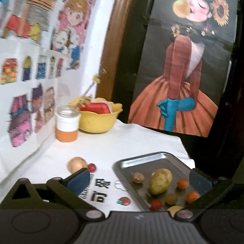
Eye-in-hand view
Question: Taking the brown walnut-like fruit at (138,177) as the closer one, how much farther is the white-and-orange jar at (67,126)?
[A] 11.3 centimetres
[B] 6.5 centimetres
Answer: A

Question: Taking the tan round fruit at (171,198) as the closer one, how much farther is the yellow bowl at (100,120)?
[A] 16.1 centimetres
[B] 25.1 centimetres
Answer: B

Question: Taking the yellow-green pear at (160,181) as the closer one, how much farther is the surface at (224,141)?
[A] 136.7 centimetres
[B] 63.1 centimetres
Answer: B

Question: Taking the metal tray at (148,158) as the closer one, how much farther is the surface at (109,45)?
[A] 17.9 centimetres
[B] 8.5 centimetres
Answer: A

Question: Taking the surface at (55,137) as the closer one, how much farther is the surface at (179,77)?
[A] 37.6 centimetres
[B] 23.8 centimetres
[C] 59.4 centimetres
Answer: A

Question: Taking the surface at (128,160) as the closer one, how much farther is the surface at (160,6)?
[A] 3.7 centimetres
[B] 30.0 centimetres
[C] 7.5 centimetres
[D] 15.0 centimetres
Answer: B

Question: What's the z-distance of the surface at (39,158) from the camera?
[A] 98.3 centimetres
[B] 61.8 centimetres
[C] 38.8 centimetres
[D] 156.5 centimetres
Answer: C

